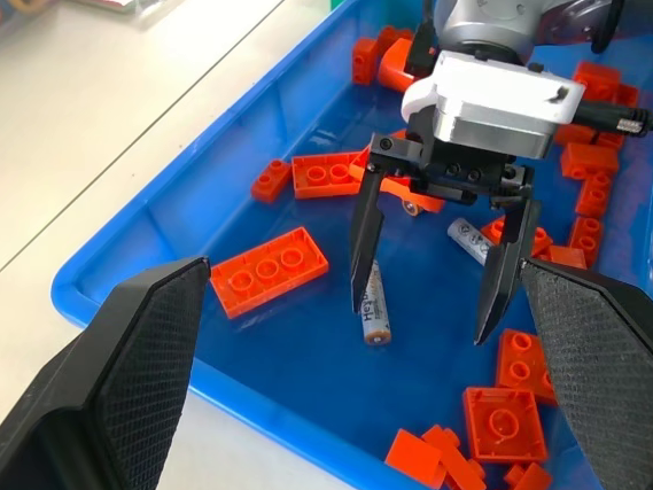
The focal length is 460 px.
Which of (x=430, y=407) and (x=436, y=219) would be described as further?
(x=436, y=219)

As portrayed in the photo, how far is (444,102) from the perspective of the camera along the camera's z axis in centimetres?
14.7

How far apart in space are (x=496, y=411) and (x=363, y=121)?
21.4 centimetres

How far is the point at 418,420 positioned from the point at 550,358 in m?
0.13

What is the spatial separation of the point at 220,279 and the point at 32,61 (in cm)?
31.8

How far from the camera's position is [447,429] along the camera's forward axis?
0.19 m

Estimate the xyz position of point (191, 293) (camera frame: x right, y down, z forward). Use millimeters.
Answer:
(-27, 10, 89)

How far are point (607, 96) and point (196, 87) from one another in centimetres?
30.7

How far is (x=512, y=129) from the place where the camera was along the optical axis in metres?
0.15

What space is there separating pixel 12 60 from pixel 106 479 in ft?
1.53

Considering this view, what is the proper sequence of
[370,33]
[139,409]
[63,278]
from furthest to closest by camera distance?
1. [370,33]
2. [63,278]
3. [139,409]

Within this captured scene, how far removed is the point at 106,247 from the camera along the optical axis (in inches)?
7.85

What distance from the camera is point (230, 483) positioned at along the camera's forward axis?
0.640 feet

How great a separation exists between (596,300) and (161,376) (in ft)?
0.24

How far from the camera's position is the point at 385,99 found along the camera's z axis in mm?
341

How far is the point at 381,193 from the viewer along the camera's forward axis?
0.931 ft

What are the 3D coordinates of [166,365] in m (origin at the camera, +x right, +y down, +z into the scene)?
(-0.027, 0.021, 0.077)

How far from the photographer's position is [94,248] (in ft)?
0.65

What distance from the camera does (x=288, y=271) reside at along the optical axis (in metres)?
0.24

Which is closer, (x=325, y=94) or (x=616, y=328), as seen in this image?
(x=616, y=328)

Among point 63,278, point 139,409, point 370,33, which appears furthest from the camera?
point 370,33

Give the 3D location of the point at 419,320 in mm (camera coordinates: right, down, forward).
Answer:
(48, 39, 234)
